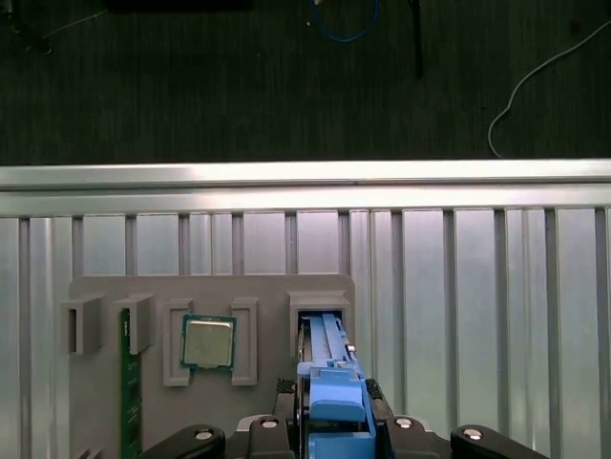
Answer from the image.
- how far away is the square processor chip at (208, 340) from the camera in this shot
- 25.8 centimetres
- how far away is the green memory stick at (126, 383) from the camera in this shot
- 24.9 centimetres
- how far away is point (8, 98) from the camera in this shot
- 109.8 centimetres
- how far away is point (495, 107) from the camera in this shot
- 112.1 centimetres
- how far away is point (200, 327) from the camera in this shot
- 25.8 centimetres
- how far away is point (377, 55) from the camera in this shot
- 111.4 centimetres
